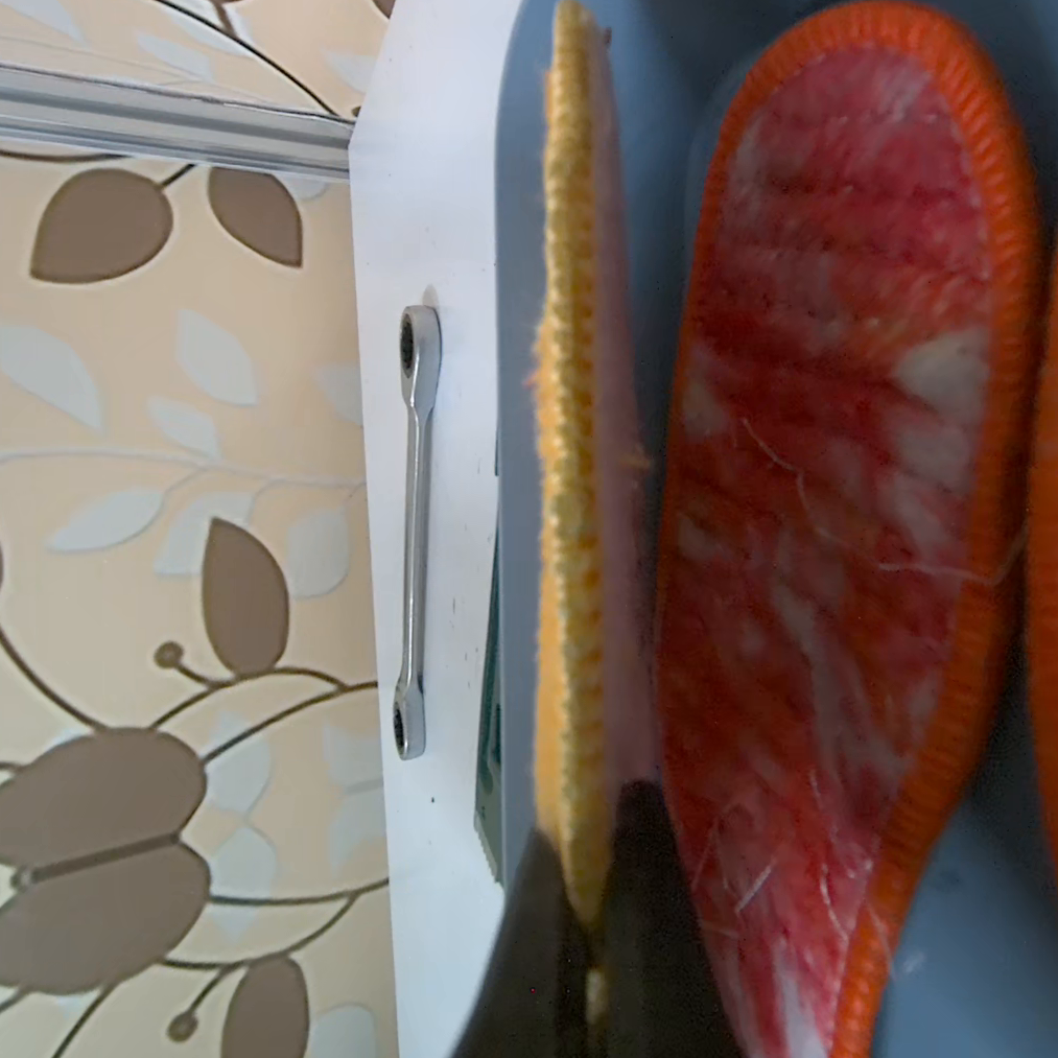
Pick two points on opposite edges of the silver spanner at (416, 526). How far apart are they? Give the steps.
Real size ≈ 21.4 cm
Endpoints: (412, 757), (421, 304)
Size in the image = √((421 − 412)² + (757 − 304)²) = 453 px
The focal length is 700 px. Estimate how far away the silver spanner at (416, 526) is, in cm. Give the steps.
Depth = focal length × real size / size in the image = 700 × 21.4 / 453 = 33.1 cm
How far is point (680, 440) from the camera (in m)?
0.14
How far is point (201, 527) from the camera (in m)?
0.50
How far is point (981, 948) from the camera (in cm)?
9.6
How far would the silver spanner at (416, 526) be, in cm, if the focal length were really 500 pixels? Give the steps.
Depth = focal length × real size / size in the image = 500 × 21.4 / 453 = 23.6 cm
